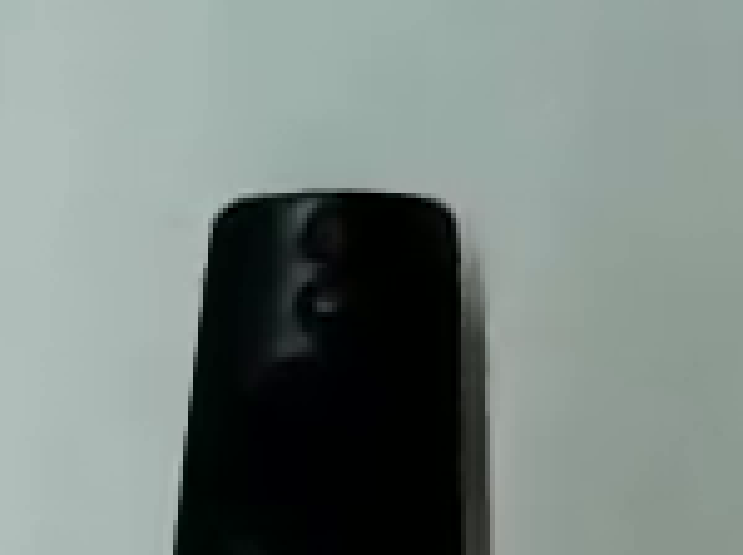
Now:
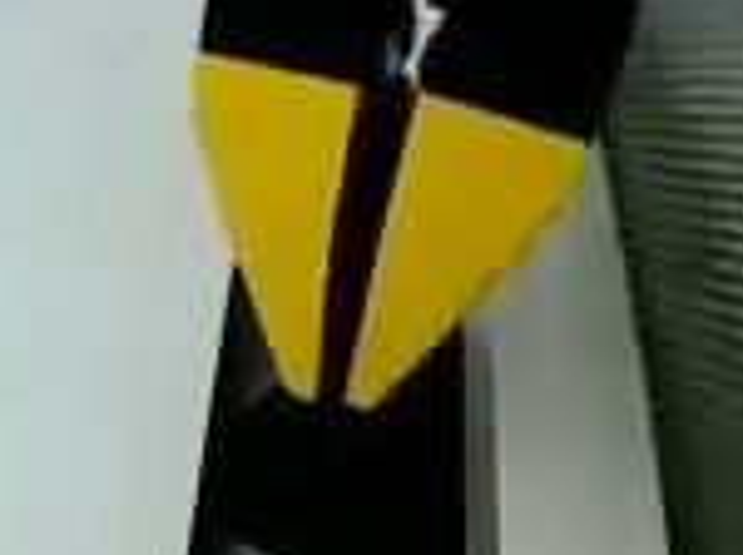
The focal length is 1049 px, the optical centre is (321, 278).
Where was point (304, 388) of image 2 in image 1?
moved
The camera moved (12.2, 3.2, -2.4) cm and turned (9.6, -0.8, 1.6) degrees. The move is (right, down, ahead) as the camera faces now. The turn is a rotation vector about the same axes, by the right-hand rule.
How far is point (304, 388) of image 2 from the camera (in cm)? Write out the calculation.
Match in image 1: it moved, so can't triangulate
Estimated depth: about 13.5 cm
